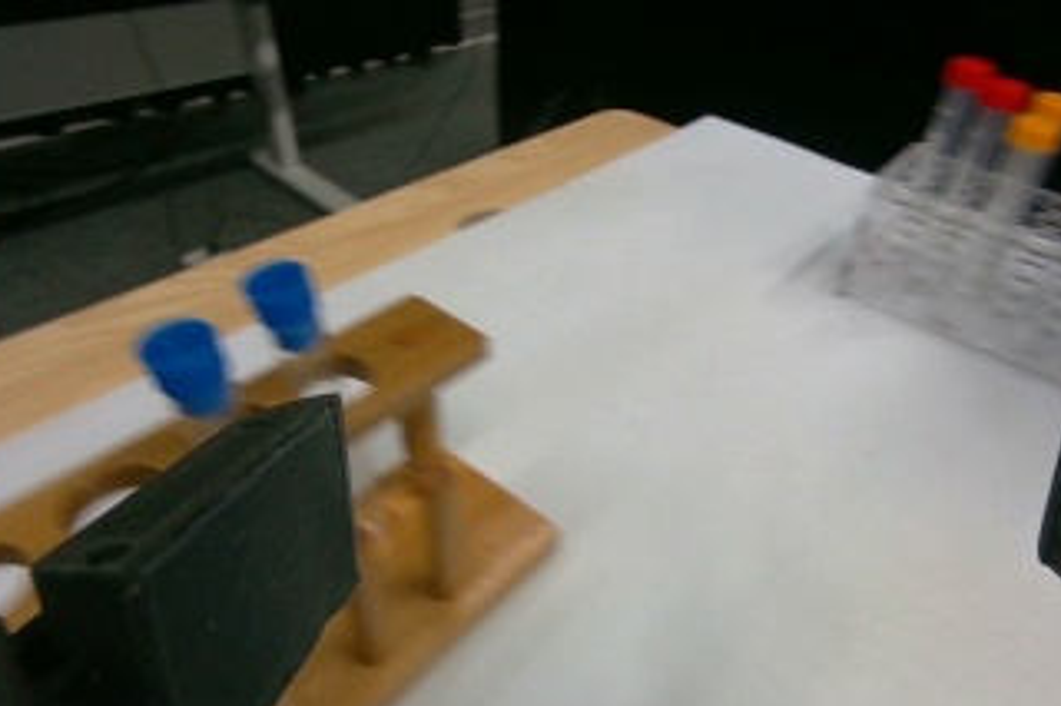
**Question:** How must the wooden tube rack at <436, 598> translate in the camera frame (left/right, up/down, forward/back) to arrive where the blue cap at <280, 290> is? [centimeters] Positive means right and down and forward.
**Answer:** (-2.2, -9.2, -6.1)

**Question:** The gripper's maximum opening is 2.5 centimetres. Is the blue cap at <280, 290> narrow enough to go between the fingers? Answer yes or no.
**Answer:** yes

